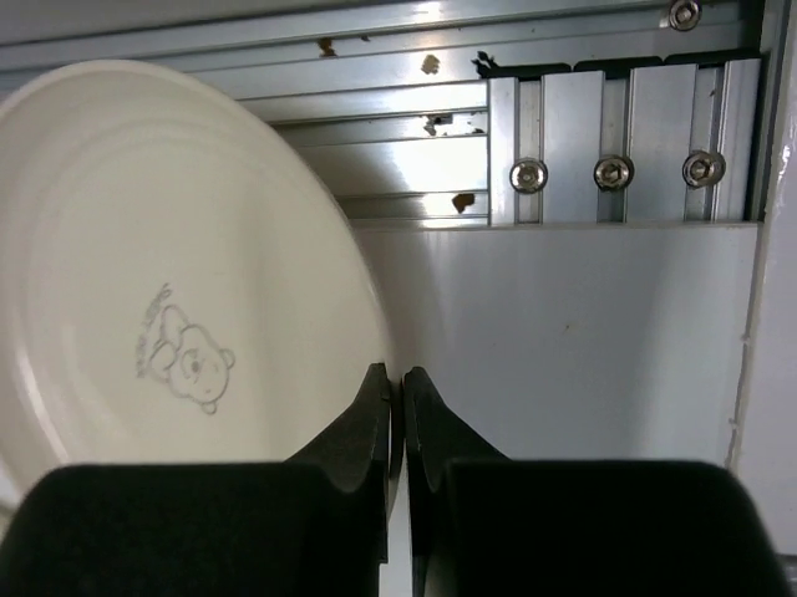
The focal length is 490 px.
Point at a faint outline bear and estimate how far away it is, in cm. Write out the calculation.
Pixel: (187, 361)
Opposite edges: (159, 337), (224, 389)
Size in pixels = √((224 - 159)² + (389 - 337)²) = 83 px
True size ≈ 3.4 cm
Depth = focal length × true size / size in pixels = 490 × 3.4 / 83 = 20.1 cm
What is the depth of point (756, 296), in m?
0.155
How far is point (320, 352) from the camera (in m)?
0.167
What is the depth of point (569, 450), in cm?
17.7
